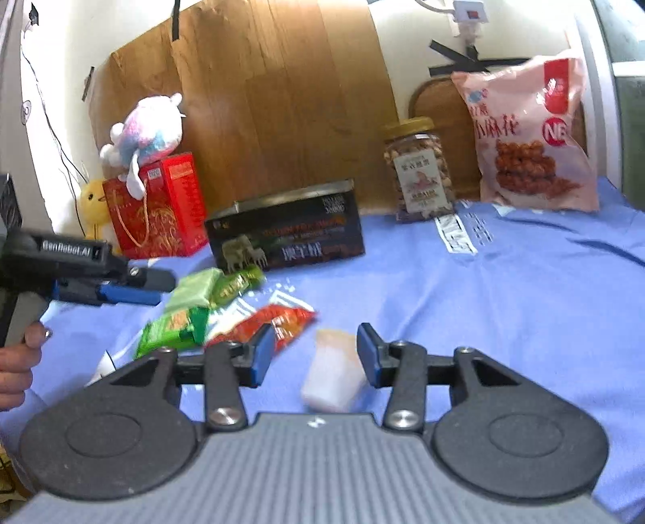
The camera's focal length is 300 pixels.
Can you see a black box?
Yes.
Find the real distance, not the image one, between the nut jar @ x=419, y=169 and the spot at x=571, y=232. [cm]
23.6 centimeters.
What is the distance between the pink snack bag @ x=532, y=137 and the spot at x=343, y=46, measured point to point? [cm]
34.6 centimeters.
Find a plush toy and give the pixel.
x=141, y=133
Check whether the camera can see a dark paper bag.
No.
